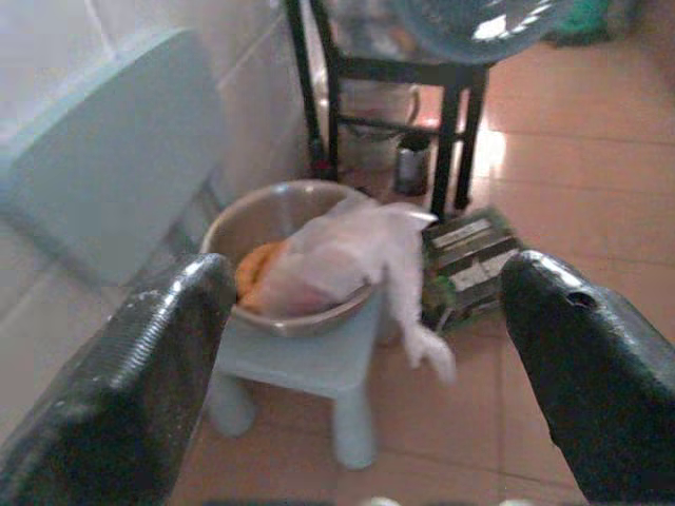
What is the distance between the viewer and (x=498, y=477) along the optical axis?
75.9cm

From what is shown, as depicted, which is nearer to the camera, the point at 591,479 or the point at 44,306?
the point at 591,479

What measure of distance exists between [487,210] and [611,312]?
0.918m

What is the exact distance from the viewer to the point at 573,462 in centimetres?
7.4

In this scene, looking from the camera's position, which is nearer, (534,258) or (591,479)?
(591,479)

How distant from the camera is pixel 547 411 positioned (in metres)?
0.081

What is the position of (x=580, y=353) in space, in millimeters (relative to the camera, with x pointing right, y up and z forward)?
(39, -17, 70)

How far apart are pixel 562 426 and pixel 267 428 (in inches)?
33.18

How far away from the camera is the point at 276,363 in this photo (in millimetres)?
609

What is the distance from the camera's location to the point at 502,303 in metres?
0.104

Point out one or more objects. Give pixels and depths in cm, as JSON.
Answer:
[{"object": "white plastic bag", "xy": [338, 248], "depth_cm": 55.6}, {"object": "pale blue stool", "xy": [317, 364], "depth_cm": 60.5}]

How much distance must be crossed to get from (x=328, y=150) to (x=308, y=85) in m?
0.218

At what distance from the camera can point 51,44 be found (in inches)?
16.64

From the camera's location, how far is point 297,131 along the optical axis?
1087 mm

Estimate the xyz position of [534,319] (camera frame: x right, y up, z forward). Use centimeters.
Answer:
(3.9, -1.4, 8.5)

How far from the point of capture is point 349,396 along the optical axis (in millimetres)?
610

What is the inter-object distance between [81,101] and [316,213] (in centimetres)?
37.8

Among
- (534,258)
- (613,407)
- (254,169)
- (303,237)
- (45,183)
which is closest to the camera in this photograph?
(613,407)
